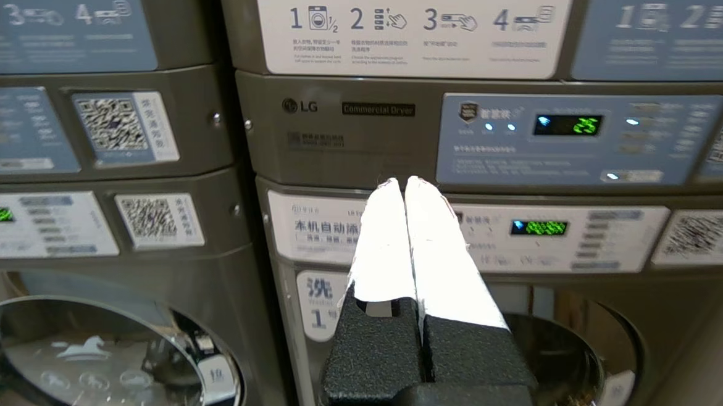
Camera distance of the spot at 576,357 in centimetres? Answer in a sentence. Looking through the camera, the spot at 576,357 is about 66.2 cm away.
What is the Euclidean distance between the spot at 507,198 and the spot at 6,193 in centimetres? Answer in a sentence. distance from the spot at 507,198 to the spot at 6,193 is roughly 62.0 cm
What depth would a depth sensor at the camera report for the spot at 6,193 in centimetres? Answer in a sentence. The distance from the camera to the spot at 6,193 is 52.1 cm.
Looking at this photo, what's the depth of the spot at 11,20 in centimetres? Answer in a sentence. The estimated depth of the spot at 11,20 from the camera is 41.0 cm.
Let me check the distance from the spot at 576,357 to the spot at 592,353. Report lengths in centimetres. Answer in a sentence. The spot at 592,353 lies at a distance from the spot at 576,357 of about 2.6 cm.
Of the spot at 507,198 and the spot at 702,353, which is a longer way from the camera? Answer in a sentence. Of the spot at 507,198 and the spot at 702,353, the more remote from the camera is the spot at 702,353.
